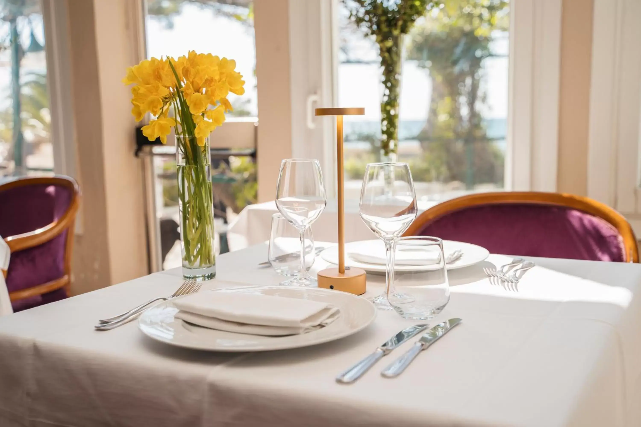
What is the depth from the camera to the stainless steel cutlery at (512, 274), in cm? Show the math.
Edges: (488, 279), (534, 264)
Actual span parallel to the image plane ≈ 8.2 cm
Apparent span = √((534 − 488)² + (279 − 264)²) = 48 px
Focal length ≈ 610 px
Depth = focal length × actual span / apparent span = 610 × 8.2 / 48 = 104.2 cm
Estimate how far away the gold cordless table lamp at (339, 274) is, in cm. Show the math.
Edges: (339, 107), (340, 291)
Actual span parallel to the image plane ≈ 28.9 cm
Apparent span = √((340 − 339)² + (291 − 107)²) = 184 px
Depth = focal length × actual span / apparent span = 610 × 28.9 / 184 = 95.8 cm
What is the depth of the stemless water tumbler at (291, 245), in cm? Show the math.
Edges: (280, 213), (280, 274)
Actual span parallel to the image plane ≈ 10.3 cm
Apparent span = 274 − 213 = 61 px
Depth = focal length × actual span / apparent span = 610 × 10.3 / 61 = 103.0 cm
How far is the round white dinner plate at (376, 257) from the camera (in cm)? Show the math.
Edges: (320, 255), (488, 255)
Actual span parallel to the image plane ≈ 30.9 cm
Apparent span = 488 − 320 = 168 px
Depth = focal length × actual span / apparent span = 610 × 30.9 / 168 = 112.2 cm
